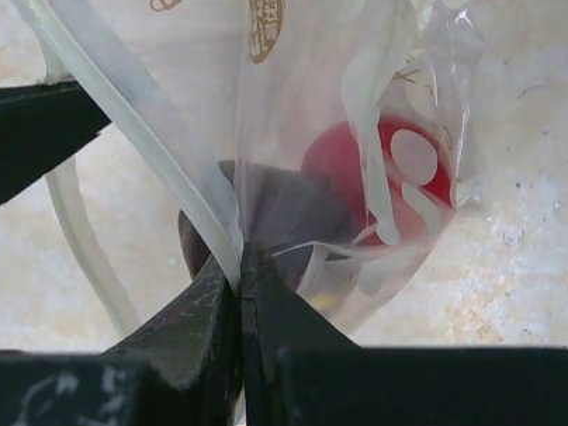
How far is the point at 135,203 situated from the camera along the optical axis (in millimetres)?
391

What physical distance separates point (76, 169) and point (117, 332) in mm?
124

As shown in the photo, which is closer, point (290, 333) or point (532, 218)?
point (290, 333)

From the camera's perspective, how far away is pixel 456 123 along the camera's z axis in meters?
0.34

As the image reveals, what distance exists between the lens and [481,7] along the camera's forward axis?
1.092 feet

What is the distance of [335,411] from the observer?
1.30 inches

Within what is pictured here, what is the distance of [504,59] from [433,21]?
5.5 cm

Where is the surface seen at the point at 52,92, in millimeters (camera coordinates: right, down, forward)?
(-73, -38, 168)

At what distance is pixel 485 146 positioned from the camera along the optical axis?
13.65 inches

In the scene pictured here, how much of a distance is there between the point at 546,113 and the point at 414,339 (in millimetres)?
166

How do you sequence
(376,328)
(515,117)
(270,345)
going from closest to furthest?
(270,345) → (515,117) → (376,328)

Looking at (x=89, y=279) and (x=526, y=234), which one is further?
(x=89, y=279)

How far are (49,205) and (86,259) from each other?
0.162 ft

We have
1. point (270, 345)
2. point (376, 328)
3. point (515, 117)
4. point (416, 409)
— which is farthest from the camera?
point (376, 328)

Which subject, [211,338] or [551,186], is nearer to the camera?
[211,338]

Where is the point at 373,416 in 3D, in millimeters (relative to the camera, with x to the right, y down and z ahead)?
(5, 12, 33)

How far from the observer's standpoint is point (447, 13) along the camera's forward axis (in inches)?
12.54

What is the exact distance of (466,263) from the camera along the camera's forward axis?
1.183ft

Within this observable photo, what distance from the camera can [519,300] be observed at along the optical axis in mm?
359

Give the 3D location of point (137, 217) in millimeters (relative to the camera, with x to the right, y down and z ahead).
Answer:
(-105, 3, 392)

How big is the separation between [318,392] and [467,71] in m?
0.34

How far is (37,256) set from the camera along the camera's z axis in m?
0.41

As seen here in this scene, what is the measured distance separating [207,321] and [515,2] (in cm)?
31.9
